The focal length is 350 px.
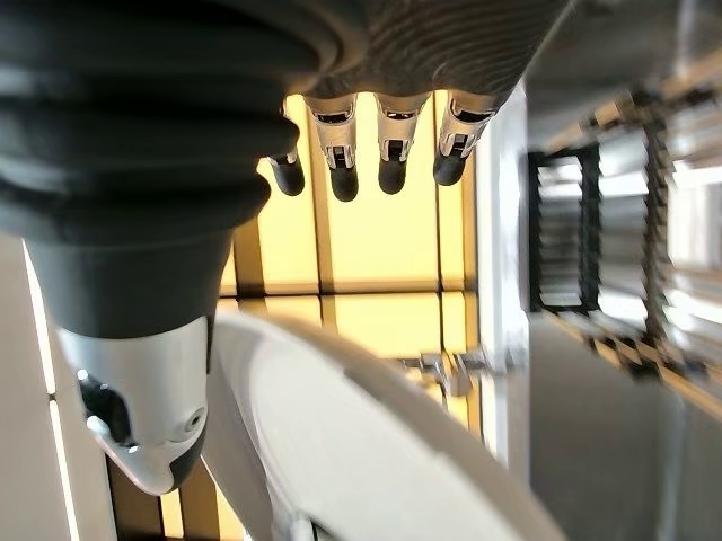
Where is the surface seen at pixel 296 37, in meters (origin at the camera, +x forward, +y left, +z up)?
(0.053, 0.007, 0.037)

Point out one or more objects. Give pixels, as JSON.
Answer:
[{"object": "plate", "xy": [361, 440]}]

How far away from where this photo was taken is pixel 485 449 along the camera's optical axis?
4.83 inches

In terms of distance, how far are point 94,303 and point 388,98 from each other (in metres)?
0.085

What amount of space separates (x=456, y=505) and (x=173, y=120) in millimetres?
178

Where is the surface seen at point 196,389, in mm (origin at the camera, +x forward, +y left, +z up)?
(90, 37, -26)

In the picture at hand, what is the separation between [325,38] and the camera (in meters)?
0.057

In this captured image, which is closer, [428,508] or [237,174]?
[237,174]

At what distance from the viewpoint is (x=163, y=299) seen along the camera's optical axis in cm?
6.9

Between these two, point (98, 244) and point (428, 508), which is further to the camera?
point (428, 508)

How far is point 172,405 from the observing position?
8.6cm

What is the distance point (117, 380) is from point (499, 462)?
4.62 inches

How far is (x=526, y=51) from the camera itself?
7.4cm

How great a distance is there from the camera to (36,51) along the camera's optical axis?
4.1 centimetres

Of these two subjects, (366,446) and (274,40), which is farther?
(366,446)

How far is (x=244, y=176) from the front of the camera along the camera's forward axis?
0.066 meters

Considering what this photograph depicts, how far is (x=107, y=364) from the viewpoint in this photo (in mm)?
74

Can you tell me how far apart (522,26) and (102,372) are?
0.354 ft
